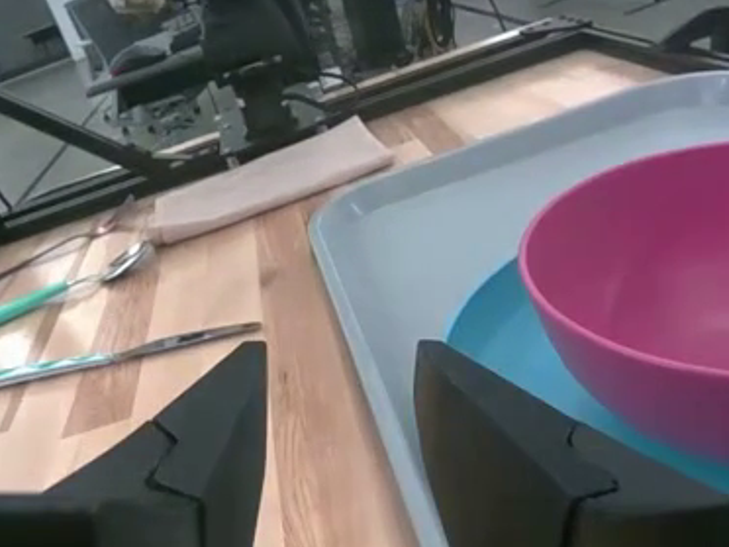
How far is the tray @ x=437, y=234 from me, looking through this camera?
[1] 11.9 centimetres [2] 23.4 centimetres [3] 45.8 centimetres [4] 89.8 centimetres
[3]
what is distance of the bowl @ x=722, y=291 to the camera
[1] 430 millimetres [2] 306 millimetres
[2]
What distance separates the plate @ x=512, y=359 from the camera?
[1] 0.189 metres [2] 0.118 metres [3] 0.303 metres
[3]
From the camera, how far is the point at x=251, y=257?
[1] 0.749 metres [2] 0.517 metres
[2]
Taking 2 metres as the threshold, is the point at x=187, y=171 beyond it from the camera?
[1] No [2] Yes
[1]
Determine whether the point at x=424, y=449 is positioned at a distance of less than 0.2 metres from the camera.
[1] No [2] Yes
[2]
